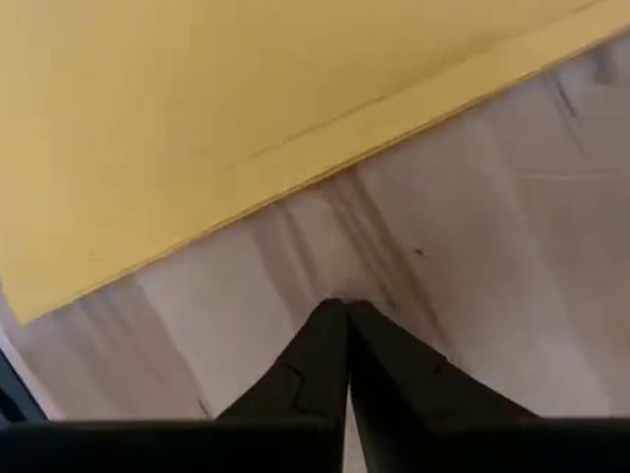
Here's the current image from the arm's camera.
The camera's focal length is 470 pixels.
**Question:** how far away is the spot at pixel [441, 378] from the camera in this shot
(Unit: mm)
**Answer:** 68

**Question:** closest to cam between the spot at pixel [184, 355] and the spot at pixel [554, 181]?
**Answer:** spot at pixel [554, 181]

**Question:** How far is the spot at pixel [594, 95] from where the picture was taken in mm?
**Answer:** 82

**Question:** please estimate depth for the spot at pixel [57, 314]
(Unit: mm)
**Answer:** 115

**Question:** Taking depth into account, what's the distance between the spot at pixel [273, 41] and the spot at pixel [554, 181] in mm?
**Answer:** 59

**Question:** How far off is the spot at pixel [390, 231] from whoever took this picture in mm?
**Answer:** 96

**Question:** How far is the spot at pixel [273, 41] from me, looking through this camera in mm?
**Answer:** 89

